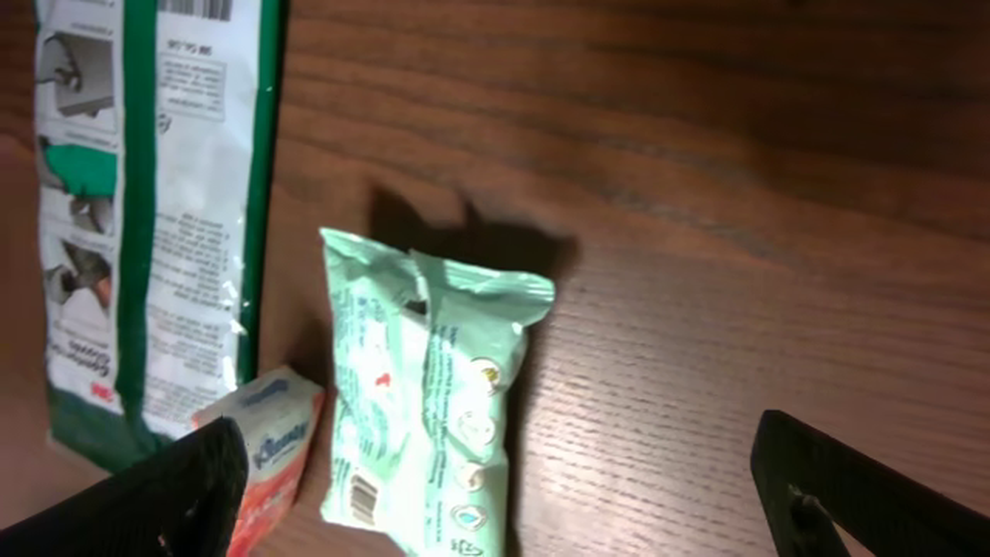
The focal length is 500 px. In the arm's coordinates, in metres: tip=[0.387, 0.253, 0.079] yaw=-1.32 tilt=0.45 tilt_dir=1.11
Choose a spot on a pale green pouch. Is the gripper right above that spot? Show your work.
Pale green pouch: at (426, 404)
Where the gripper would land: (578, 342)
Error right in the image: about -0.044 m
Error up in the image: about -0.017 m
Image right, in the arm's axes = (cos(yaw), sin(yaw)) = (cos(-1.32), sin(-1.32)) = (0.248, -0.969)
Image up, in the arm's axes = (-sin(yaw), cos(yaw)) = (0.969, 0.248)
Move = error right * image right + error up * image up = -0.044 * (0.248, -0.969) + (-0.017) * (0.969, 0.248) = (-0.027, 0.038) m
Target = tip + move = (0.387, 0.253) + (-0.027, 0.038) = (0.360, 0.291) m
Distance to move = sqrt((-0.027)^2 + 0.038^2) = 0.047 m
Lined up (within 0.02 m)? 0.047 >= 0.02, so no
